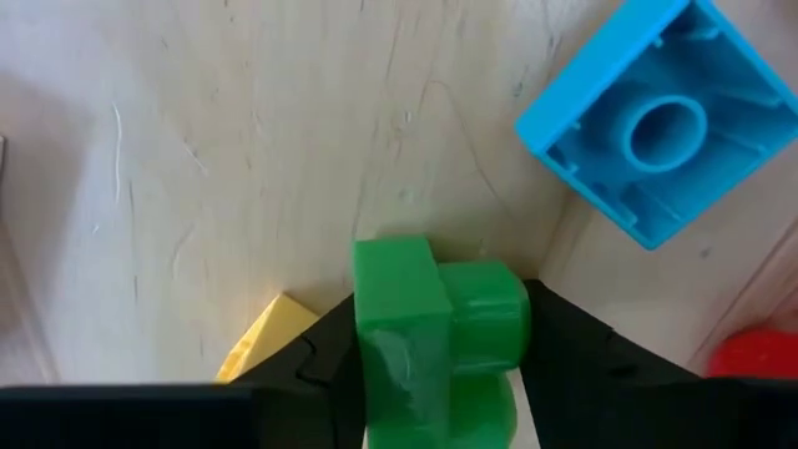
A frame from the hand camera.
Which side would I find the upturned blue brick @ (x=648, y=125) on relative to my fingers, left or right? To reach the upturned blue brick @ (x=648, y=125), the hand has to go right.
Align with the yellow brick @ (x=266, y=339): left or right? Measured against the claw, the yellow brick @ (x=266, y=339) lies left.
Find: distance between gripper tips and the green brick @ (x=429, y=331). Distance from the claw tips to the green brick @ (x=429, y=331) is estimated at 3.6 centimeters.
